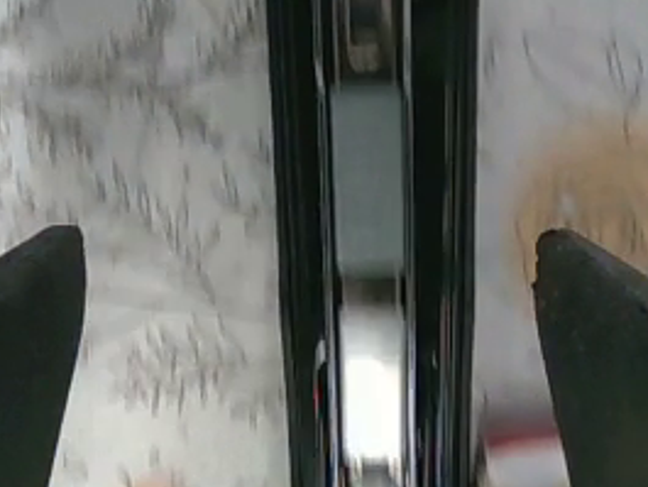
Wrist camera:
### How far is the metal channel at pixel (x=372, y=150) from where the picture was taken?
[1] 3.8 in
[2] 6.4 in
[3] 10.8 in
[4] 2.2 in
[2] 6.4 in

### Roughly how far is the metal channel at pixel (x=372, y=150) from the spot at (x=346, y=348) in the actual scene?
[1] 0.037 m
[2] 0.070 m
[1] 0.037 m

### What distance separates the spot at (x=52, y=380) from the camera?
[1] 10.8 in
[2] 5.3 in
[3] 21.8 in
[2] 5.3 in

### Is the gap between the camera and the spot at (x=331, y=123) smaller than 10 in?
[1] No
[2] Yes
[2] Yes

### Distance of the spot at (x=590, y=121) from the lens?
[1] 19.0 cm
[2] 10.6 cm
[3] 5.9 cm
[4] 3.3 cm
[1] 19.0 cm

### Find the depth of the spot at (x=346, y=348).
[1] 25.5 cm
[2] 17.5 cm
[2] 17.5 cm

